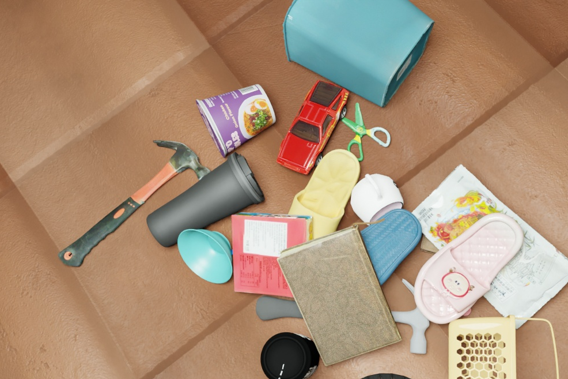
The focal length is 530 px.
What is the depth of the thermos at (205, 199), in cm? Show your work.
Edge pixels: (148, 227), (253, 174)
Real size parallel to the image plane: about 22.2 cm
Apparent size = sqrt((253 - 148)^2 + (227 - 174)^2) = 118 px
Depth = focal length * real size / apparent size = 530 * 22.2 / 118 = 99.7 cm
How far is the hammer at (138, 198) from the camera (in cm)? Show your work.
Edge pixels: (58, 255), (197, 155)
Real size parallel to the image plane: about 33.9 cm
Apparent size = sqrt((197 - 58)^2 + (255 - 155)^2) = 171 px
Depth = focal length * real size / apparent size = 530 * 33.9 / 171 = 105.1 cm
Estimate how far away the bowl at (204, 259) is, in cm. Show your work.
Edge pixels: (178, 251), (231, 251)
Real size parallel to the image plane: about 9.8 cm
Apparent size = 231 - 178 = 53 px
Depth = focal length * real size / apparent size = 530 * 9.8 / 53 = 98.0 cm
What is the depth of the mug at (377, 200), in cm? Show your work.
Edge pixels: (351, 206), (396, 184)
Real size parallel to the image plane: about 9.0 cm
Apparent size = sqrt((396 - 351)^2 + (206 - 184)^2) = 50 px
Depth = focal length * real size / apparent size = 530 * 9.0 / 50 = 95.4 cm
